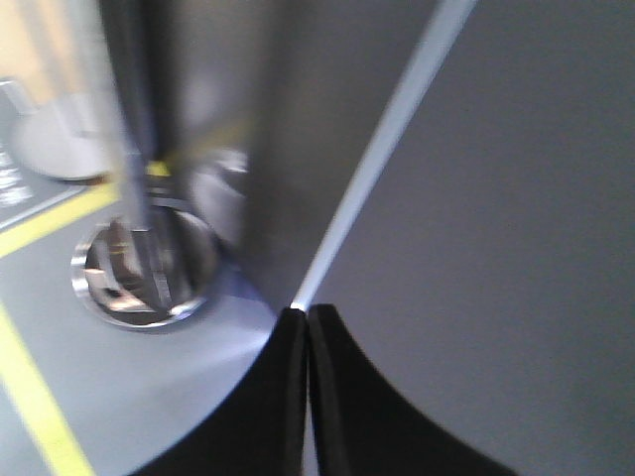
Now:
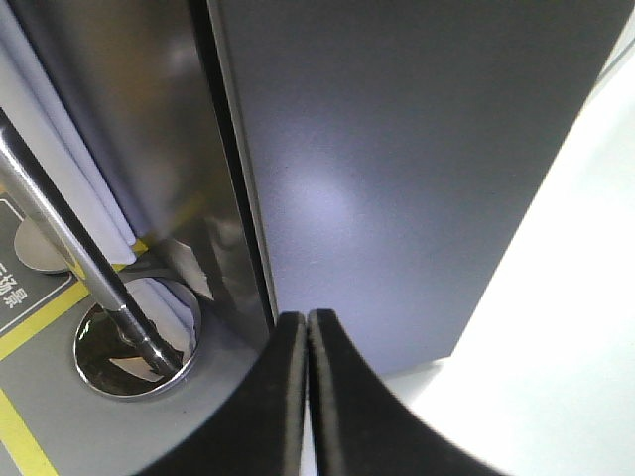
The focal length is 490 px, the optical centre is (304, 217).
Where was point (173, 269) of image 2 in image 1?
[190, 202]
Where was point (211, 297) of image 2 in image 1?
[235, 245]
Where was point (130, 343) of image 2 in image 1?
[137, 272]
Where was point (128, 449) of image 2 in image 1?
[124, 378]
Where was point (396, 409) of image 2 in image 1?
on the gripper
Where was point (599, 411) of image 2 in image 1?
hidden
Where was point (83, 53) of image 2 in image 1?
out of view
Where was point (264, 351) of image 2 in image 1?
on the gripper
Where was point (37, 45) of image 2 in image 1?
out of view
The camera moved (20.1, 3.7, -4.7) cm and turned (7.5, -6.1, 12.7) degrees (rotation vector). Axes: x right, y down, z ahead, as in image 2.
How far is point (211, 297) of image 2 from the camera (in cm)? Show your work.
Same point in image 1: (235, 245)
Lens distortion: small
Without the rotation = (235, 245) rotated by (-7.5, 6.1, -12.7) degrees = (302, 318)
Shift in x = 302 - 211 = 91 px
Pixels from centre = 302 - 304 = -2 px
Depth = (focal length * move right - pixels from centre * move ahead) / shift = (490 * 20.1 - (-2) * (-4.7)) / 91 = (9849 - 9.4) / 91 = 9839.6 / 91 = 108.1 cm
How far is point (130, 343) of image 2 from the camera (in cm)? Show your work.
Same point in image 1: (137, 272)
Lens distortion: small
Without the rotation = (137, 272) rotated by (-7.5, 6.1, -12.7) degrees = (212, 365)
Shift in x = 212 - 130 = 82 px
Pixels from centre = 212 - 304 = -92 px
Depth = (focal length * move right - pixels from centre * move ahead) / shift = (490 * 20.1 - (-92) * (-4.7)) / 82 = (9849 - 432.4) / 82 = 9416.6 / 82 = 114.8 cm
